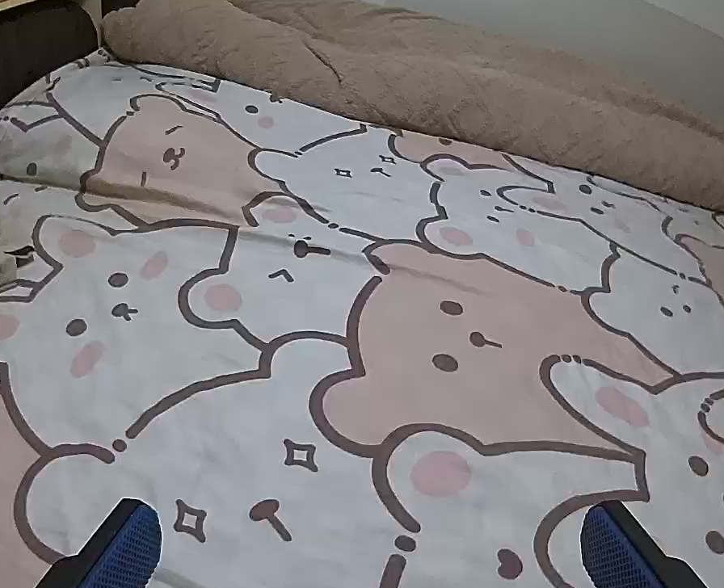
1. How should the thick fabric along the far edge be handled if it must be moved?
It should be grasped firmly by a fold and lifted slowly so that the material beneath it is not dragged along.
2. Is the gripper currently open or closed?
The gripper is open.
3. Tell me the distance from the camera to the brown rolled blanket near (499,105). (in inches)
35
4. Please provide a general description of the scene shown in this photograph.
The photograph shows a flat fabric surface, apparently a bed, covered with a print of white and pinkish-beige cartoon animals outlined in brown. A thick, tan, textured length of fabric lies along the far edge, in front of a pale wall. Two blue-padded gripper fingers are visible at the bottom of the view.
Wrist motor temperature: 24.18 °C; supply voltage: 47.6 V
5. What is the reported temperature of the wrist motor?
The reported wrist motor temperature is 24.18 °C.
